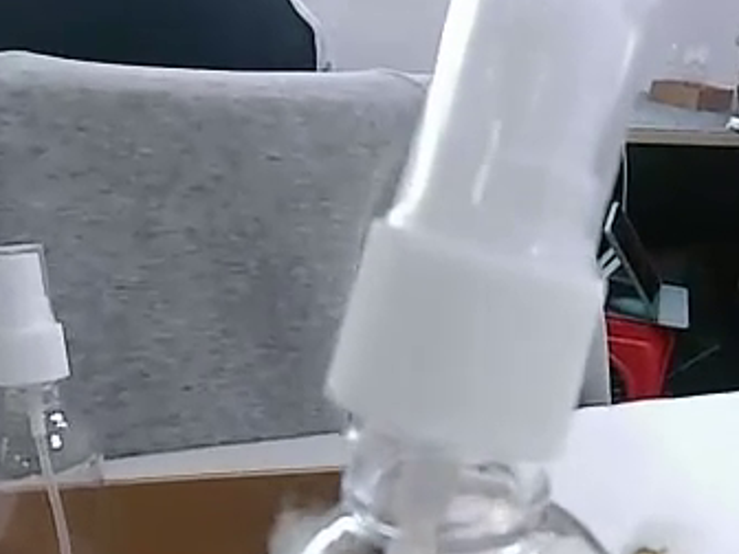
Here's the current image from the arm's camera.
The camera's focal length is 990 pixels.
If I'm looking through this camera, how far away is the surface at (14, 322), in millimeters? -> 326 mm
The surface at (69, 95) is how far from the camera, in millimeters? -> 432 mm
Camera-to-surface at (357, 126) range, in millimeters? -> 477 mm
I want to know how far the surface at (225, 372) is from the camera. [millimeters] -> 517 mm
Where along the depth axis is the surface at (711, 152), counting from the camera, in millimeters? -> 2315 mm
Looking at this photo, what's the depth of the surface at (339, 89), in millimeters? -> 474 mm
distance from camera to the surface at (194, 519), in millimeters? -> 423 mm
